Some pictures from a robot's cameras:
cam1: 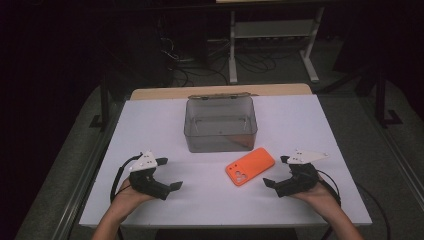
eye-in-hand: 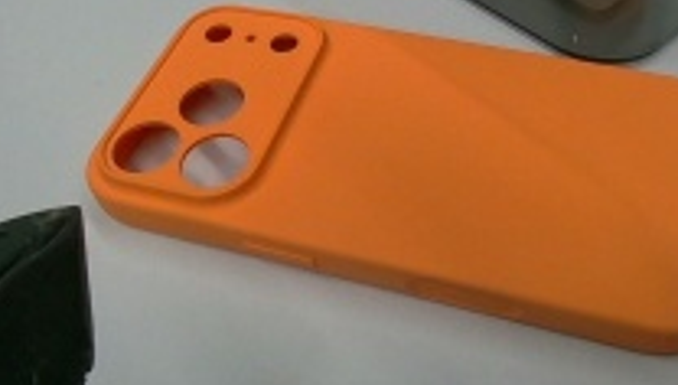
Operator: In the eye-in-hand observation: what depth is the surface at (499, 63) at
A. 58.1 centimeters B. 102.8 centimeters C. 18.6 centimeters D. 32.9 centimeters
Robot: C.
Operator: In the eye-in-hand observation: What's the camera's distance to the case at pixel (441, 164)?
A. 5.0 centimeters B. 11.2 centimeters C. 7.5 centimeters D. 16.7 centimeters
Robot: D.
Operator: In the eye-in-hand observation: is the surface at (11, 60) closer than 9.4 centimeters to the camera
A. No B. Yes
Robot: A.
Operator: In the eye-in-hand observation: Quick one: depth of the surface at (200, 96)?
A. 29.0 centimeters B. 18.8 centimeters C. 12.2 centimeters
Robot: B.
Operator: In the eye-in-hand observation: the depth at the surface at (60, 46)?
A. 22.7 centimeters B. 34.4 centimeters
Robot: A.
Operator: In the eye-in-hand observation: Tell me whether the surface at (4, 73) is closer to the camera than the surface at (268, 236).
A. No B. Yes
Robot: A.
